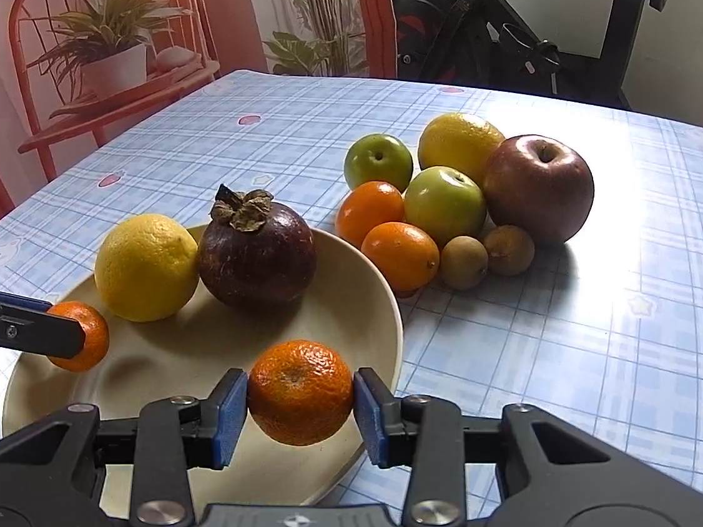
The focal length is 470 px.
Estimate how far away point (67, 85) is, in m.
0.803
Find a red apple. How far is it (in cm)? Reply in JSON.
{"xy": [537, 183], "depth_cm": 21.0}
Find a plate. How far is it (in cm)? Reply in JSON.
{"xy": [347, 310], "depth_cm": 22.3}
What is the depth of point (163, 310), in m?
0.233
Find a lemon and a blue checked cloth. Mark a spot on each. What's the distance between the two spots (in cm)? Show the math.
Lemon: pixel (145, 261), depth ≈ 22.0 cm
Blue checked cloth: pixel (655, 335), depth ≈ 17.4 cm
Difference in the image plane ≈ 25.1 cm
Depth difference = 22.0 − 17.4 = 4.6 cm
Straight-line distance = √(difference in the image plane² + depth difference²) = √(25.1² + 4.6²) = 25.5 cm
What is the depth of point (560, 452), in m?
0.070
